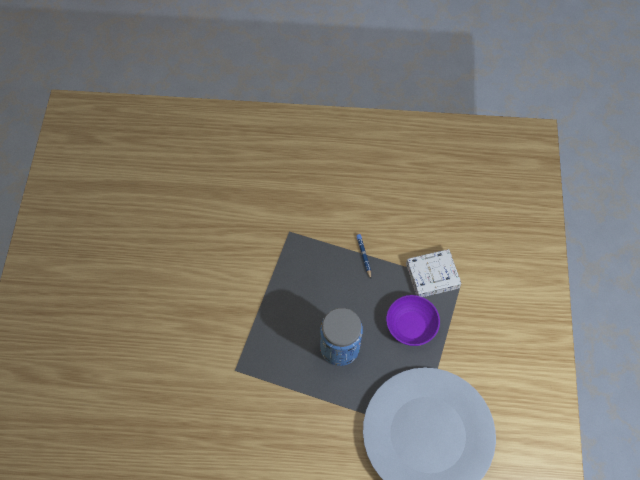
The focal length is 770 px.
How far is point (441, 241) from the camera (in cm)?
164.6
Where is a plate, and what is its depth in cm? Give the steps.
Position in the image: (429, 428)
Edges: (364, 423), (493, 423)
Span in the image = 493 − 364 = 129 px
Actual span ≈ 24.4 cm
Distance = focal length × actual span / span in the image = 770 × 24.4 / 129 = 145.6 cm
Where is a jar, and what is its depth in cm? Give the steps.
Position in the image: (340, 336)
Edges: (320, 337), (361, 337)
Span in the image = 361 − 320 = 41 px
Actual span ≈ 7.6 cm
Distance = focal length × actual span / span in the image = 770 × 7.6 / 41 = 142.7 cm
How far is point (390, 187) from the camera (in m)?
1.703
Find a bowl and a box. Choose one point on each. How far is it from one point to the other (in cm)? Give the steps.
Bowl: at (413, 320), depth ≈ 156.4 cm
Box: at (433, 273), depth ≈ 158.3 cm
Gap across the image ≈ 10.4 cm
Depth gap = 158.3 − 156.4 = 1.9 cm
Straight-line distance = √(gap across the image² + depth gap²) = √(10.4² + 1.9²) = 10.6 cm
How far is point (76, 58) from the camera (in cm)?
259.9
